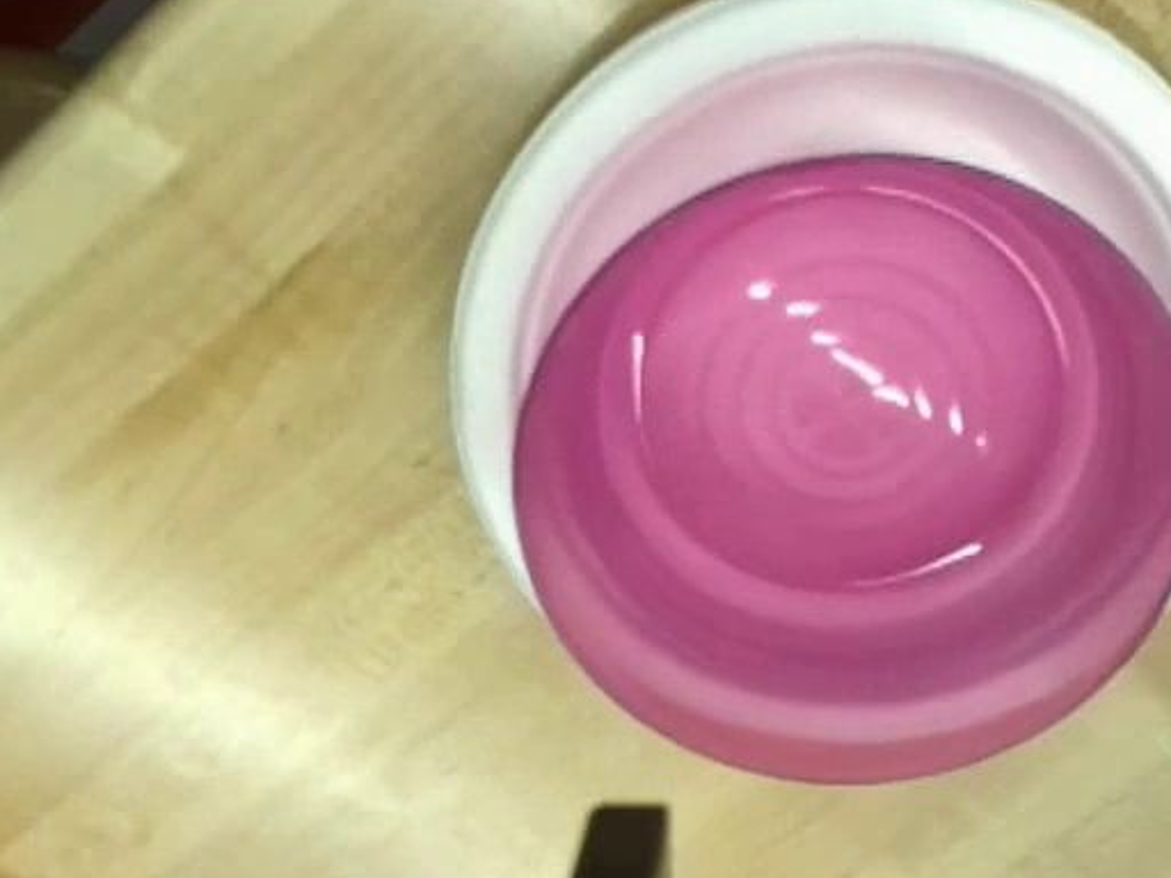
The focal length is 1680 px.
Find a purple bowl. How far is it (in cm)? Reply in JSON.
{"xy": [858, 417], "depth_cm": 32.8}
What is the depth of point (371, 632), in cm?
36.2
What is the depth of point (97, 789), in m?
0.382
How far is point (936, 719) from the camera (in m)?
0.343
